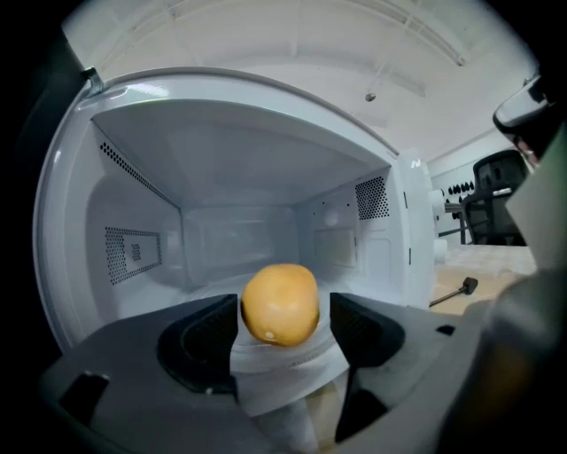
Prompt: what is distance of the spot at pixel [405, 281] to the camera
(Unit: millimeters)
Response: roughly 150 millimeters

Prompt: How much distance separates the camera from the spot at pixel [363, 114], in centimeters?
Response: roughly 251 centimeters

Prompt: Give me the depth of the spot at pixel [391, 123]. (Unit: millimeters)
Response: roughly 2573 millimeters

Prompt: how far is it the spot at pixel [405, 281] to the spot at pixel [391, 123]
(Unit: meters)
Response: roughly 4.76 meters

